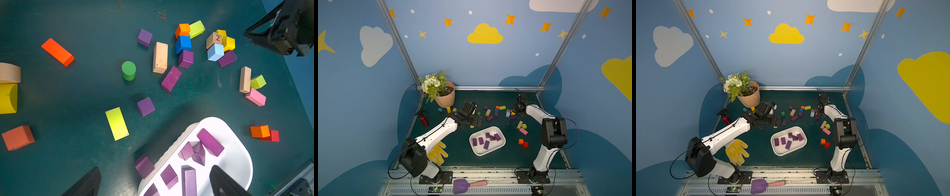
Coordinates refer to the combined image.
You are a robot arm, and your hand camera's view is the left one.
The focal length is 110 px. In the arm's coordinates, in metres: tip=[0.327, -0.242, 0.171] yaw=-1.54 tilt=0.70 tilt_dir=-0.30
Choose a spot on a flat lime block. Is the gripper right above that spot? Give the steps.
Flat lime block: at (117, 123)
Going straight down, the gripper lands at: (136, 143)
Offset right in the picture: about -0.042 m
Offset up in the picture: about 0.039 m
Picture right, in the arm's axes = (cos(yaw), sin(yaw)) = (cos(-1.54), sin(-1.54)) = (0.031, -1.000)
Picture up, in the arm's axes = (-sin(yaw), cos(yaw)) = (1.000, 0.031)
Move = offset right * picture right + offset up * picture up = -0.042 * (0.031, -1.000) + 0.039 * (1.000, 0.031) = (0.038, 0.043) m
Goal = tip + move = (0.327, -0.242) + (0.038, 0.043) = (0.365, -0.199) m
Length of the move = sqrt(0.038^2 + 0.043^2) = 0.057 m
Lined up (within 0.02 m)? 0.057 >= 0.02, so no
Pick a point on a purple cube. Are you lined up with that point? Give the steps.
Purple cube: at (144, 165)
Going straight down, the gripper lands at: (136, 143)
Offset right in the picture: about 0.014 m
Offset up in the picture: about -0.035 m
Picture right, in the arm's axes = (cos(yaw), sin(yaw)) = (cos(-1.54), sin(-1.54)) = (0.031, -1.000)
Picture up, in the arm's axes = (-sin(yaw), cos(yaw)) = (1.000, 0.031)
Move = offset right * picture right + offset up * picture up = 0.014 * (0.031, -1.000) + (-0.035) * (1.000, 0.031) = (-0.035, -0.015) m
Goal = tip + move = (0.327, -0.242) + (-0.035, -0.015) = (0.292, -0.257) m
Length of the move = sqrt((-0.035)^2 + (-0.015)^2) = 0.038 m
Lined up (within 0.02 m)? 0.038 >= 0.02, so no
